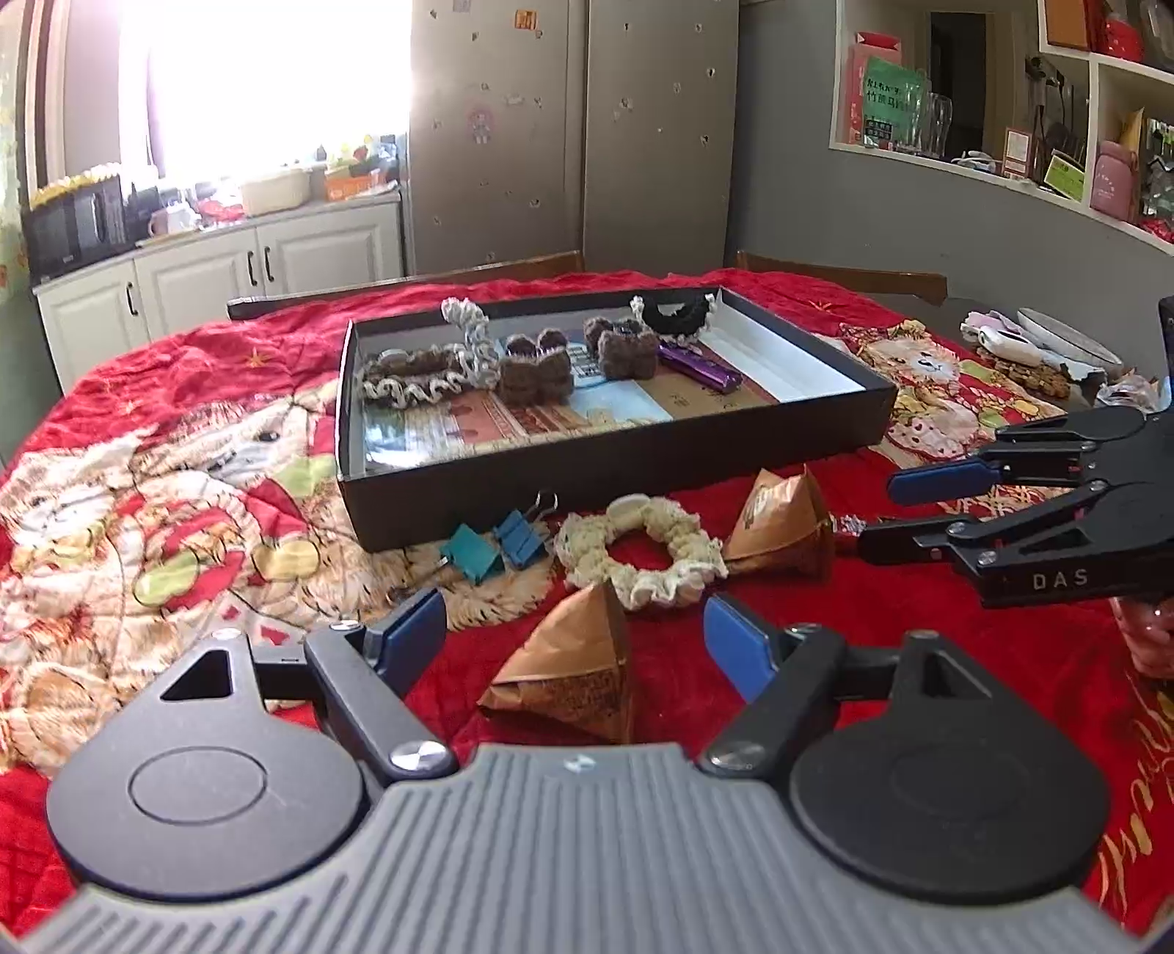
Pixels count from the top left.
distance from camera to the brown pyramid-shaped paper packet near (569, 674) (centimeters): 14.9
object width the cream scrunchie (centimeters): 6.3
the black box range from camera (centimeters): 28.2
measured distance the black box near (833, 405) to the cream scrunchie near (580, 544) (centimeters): 16.7
